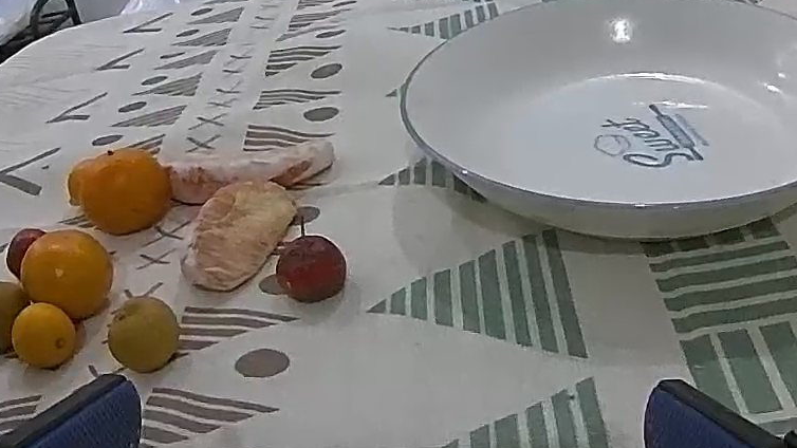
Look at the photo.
Does the small red fruit @ (x=310, y=266) fit in 4.8 cm of space side to side?
Yes
Identify whichever of the white plate @ (x=621, y=114) and the small red fruit @ (x=310, y=266) lies farther from the camera.
The white plate
Tell me the distance between the white plate @ (x=621, y=114) and the small yellow fruit @ (x=45, y=338).
27.2 cm
